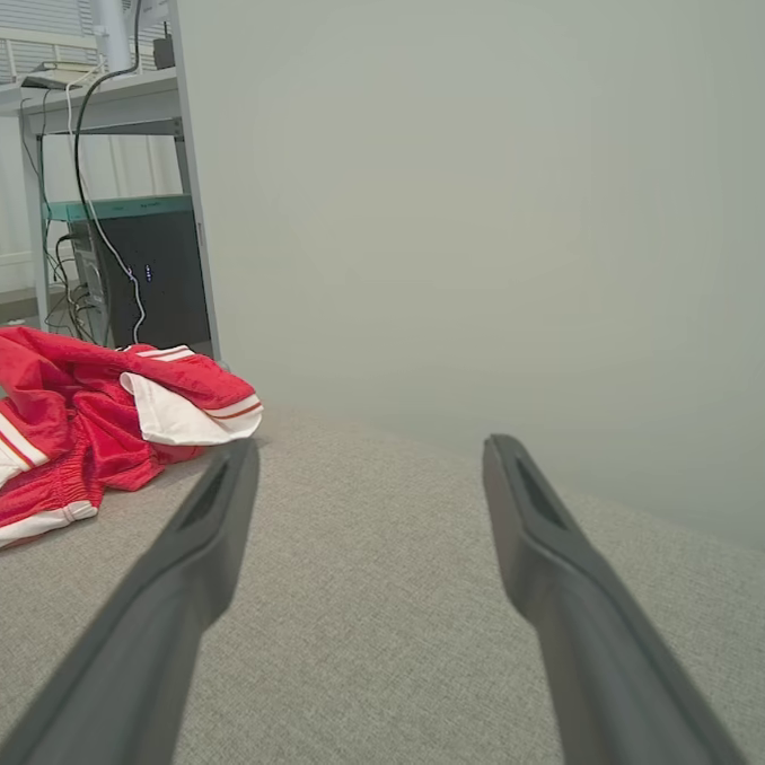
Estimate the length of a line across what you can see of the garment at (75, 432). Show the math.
True size ≈ 14.3 cm
Opposite edges: (38, 330), (101, 501)
Apparent size = √((101 - 38)² + (501 - 330)²) = 182 px
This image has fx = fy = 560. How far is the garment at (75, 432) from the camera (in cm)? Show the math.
Depth = focal length × true size / apparent size = 560 × 14.3 / 182 = 44.0 cm
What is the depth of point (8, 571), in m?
0.341
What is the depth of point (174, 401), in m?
0.449
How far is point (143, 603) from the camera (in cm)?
7.0
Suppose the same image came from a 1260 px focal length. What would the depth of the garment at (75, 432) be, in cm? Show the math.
Depth = focal length × true size / apparent size = 1260 × 14.3 / 182 = 99.0 cm
